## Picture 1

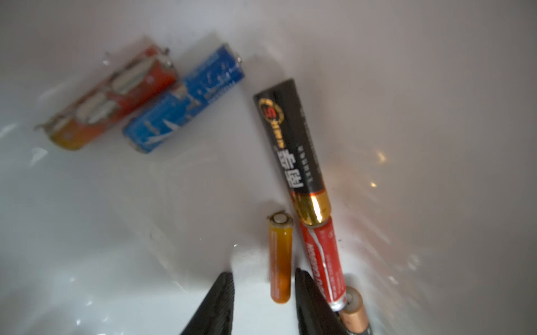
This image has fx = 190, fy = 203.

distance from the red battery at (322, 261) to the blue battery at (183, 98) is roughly 8.3 cm
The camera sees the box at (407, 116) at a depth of 7.4 cm.
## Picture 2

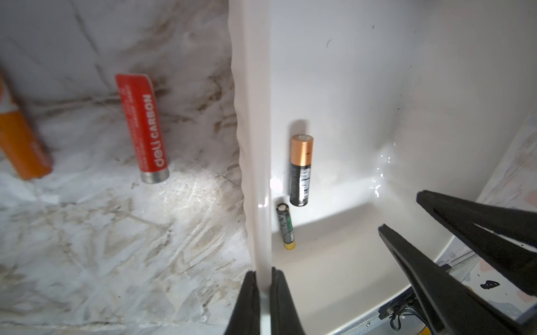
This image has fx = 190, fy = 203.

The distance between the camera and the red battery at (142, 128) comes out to 8.6 cm.
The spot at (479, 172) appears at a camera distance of 12.0 cm.
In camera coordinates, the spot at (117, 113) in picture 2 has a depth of 9.2 cm.
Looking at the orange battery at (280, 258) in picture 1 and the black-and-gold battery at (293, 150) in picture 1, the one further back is the orange battery.
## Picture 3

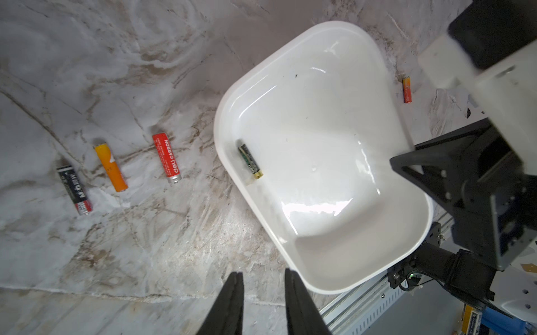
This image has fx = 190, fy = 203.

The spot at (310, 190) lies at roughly 24.6 cm from the camera.
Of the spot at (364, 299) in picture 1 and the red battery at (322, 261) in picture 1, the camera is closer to the red battery at (322, 261) in picture 1.
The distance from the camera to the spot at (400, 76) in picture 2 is 14.0 cm.
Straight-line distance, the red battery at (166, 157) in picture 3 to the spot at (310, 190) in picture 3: 17.1 cm.
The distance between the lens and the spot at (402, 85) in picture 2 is 14.5 cm.
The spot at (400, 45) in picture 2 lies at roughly 12.8 cm from the camera.
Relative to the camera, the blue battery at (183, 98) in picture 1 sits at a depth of 5.9 cm.
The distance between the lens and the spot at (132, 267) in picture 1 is 8.9 cm.
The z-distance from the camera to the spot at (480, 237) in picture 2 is 10.4 cm.
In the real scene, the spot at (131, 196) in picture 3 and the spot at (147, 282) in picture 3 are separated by 9.3 cm, point to point.
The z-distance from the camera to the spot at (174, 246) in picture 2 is 13.7 cm.
